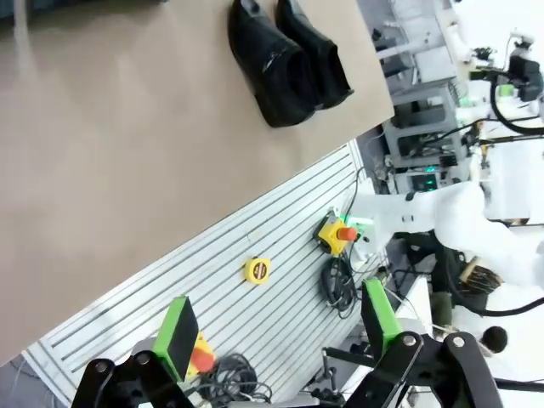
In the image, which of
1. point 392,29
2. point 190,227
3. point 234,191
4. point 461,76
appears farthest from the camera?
point 392,29

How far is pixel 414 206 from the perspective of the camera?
788 millimetres

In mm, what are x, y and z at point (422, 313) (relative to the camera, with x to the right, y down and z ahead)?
(621, 434, 1141)

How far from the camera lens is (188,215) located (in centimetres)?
44.5

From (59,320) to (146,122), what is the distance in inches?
11.54

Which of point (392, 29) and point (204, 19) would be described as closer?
point (204, 19)

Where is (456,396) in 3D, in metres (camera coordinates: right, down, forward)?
(0.058, 0.060, 0.073)

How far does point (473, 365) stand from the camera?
0.243 feet

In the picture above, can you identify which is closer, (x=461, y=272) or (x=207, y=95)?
(x=207, y=95)

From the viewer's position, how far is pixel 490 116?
1979mm

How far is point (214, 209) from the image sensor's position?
476 millimetres

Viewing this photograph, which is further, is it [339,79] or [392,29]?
[392,29]

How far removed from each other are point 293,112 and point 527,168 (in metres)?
3.126

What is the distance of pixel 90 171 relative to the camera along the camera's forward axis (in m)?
0.345

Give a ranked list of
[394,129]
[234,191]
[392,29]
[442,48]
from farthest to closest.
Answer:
1. [392,29]
2. [442,48]
3. [394,129]
4. [234,191]

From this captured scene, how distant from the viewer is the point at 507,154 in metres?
2.484

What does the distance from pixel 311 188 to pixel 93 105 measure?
0.606m

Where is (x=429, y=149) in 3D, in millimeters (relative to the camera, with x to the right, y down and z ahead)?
(1464, -568, 2629)

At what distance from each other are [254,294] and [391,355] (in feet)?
2.113

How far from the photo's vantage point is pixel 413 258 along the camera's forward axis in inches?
116.80

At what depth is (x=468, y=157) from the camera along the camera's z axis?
7.567 ft

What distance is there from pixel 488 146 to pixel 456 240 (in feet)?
8.828

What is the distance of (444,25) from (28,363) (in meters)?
2.734
